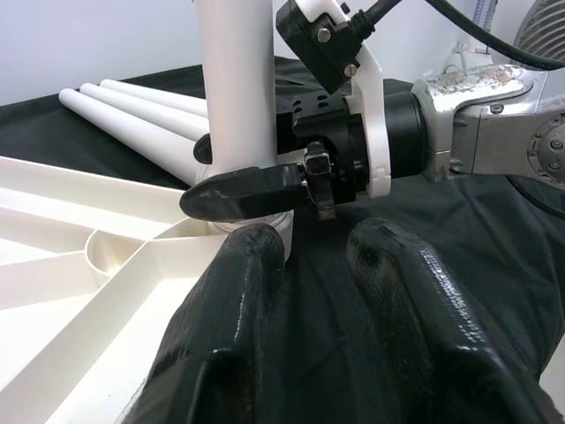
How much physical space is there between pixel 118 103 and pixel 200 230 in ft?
0.898

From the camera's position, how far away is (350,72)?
0.543 feet

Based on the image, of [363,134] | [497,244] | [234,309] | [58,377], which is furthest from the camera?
[497,244]

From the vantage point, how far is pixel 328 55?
160 mm

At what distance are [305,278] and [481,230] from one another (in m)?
0.138

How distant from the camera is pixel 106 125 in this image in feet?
1.269

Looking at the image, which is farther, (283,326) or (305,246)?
(305,246)

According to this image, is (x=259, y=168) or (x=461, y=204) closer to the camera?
(x=259, y=168)

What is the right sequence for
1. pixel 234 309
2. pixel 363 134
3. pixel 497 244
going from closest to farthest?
pixel 234 309 → pixel 363 134 → pixel 497 244

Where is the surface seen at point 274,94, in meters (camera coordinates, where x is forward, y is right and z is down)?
(0.185, -0.007, -0.059)

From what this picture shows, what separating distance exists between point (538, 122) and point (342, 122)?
9.2cm

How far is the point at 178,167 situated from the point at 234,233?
0.214 m

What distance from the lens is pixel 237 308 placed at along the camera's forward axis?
0.062 m

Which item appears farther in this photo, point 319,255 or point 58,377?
point 319,255

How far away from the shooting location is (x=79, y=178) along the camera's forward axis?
0.264 m

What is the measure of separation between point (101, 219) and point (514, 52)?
0.880ft

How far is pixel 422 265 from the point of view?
68 mm

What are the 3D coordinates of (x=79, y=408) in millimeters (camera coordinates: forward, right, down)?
(141, -84, 80)

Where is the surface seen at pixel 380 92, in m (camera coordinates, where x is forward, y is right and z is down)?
(0.172, 0.044, -0.056)

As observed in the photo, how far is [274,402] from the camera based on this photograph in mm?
151

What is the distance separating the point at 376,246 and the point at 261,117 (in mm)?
119

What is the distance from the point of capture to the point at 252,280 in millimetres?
69

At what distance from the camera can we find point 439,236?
0.812ft
